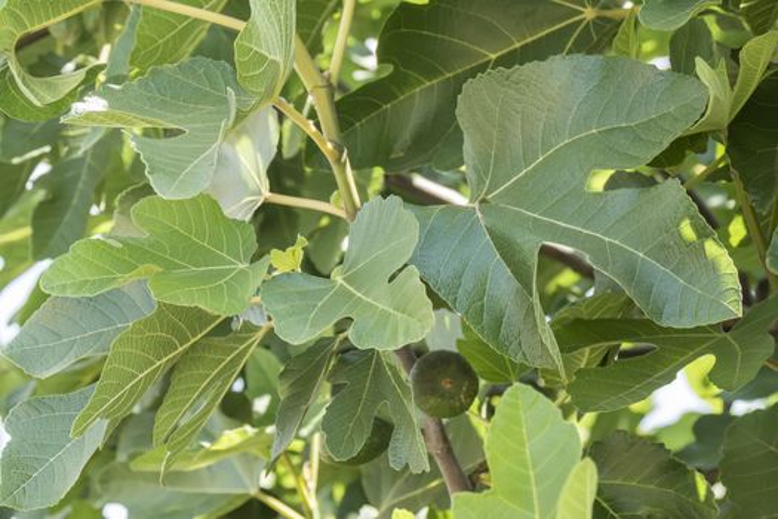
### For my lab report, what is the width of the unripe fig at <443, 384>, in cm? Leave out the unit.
4

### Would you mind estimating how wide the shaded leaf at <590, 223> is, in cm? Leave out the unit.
17

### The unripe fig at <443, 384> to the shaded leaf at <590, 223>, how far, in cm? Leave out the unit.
16

